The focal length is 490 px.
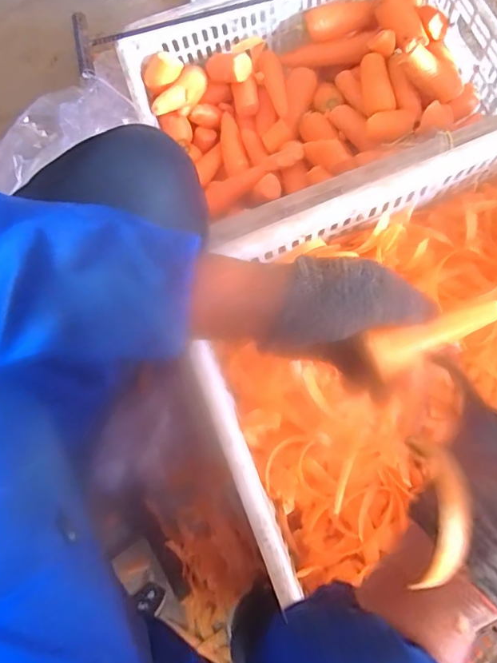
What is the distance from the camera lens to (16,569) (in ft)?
0.86

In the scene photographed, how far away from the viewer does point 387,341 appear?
13.61 inches

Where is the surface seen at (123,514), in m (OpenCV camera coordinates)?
(-0.175, 0.250, 0.799)

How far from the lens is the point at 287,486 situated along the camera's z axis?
56.4 centimetres

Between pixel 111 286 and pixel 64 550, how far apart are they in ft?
0.48

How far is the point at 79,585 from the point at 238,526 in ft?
1.55

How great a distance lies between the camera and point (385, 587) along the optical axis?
30.7 centimetres

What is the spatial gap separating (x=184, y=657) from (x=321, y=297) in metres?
0.27

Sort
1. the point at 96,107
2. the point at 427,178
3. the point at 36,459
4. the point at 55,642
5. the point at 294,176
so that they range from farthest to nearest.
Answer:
the point at 294,176, the point at 96,107, the point at 427,178, the point at 36,459, the point at 55,642

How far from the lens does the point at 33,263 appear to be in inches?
12.76

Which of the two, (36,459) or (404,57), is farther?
(404,57)

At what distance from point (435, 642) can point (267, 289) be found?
211 millimetres

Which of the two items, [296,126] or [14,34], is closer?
[296,126]

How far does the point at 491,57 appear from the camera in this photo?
632 mm

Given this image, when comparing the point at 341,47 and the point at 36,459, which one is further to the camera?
the point at 341,47

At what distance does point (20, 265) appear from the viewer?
1.063 ft

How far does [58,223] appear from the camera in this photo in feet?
1.09

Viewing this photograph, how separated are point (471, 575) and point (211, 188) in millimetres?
604

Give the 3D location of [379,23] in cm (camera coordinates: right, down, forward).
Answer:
(21.6, -51.0, 71.3)

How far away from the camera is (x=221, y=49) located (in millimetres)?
741

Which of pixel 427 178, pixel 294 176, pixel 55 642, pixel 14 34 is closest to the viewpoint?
pixel 55 642

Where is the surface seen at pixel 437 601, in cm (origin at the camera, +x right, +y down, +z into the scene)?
(9.9, 13.4, 27.8)

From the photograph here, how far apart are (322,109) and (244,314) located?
0.54m
